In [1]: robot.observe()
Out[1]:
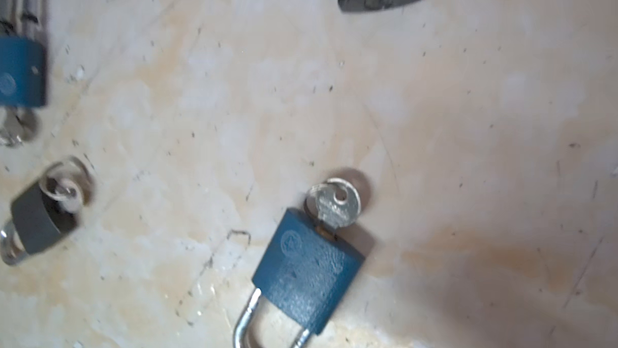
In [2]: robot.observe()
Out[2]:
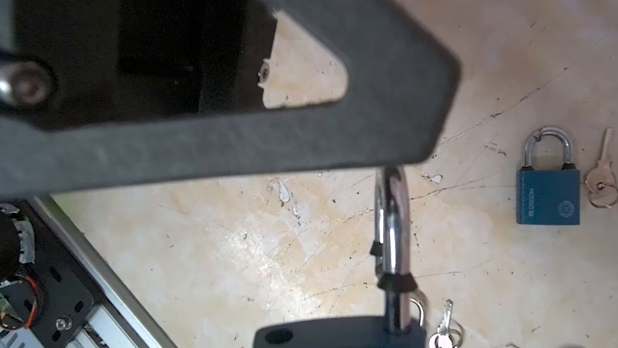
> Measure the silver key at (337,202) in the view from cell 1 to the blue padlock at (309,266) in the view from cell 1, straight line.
My estimate is 2.6 cm.
